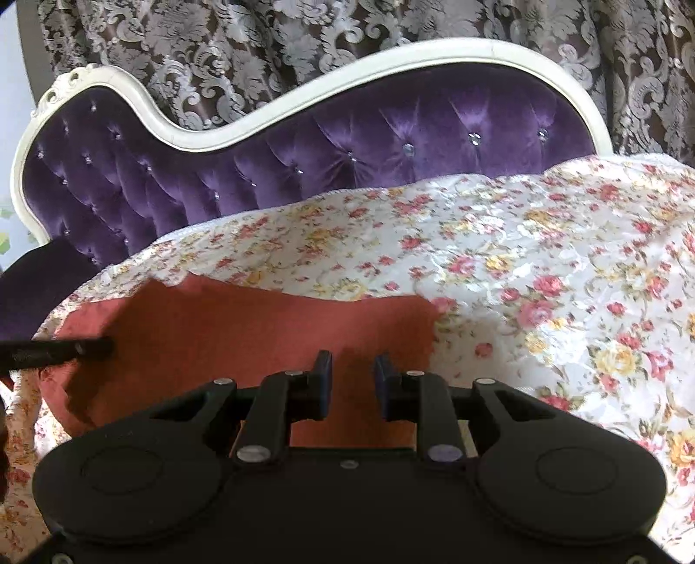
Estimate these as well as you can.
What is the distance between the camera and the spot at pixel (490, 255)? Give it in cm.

27.0 cm.

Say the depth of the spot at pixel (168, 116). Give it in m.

0.571 m.

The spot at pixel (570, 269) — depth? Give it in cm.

22.2 cm.

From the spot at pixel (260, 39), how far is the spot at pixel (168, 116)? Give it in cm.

28.4 cm.

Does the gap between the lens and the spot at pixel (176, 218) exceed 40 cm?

Yep.

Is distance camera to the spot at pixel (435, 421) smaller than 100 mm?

Yep.

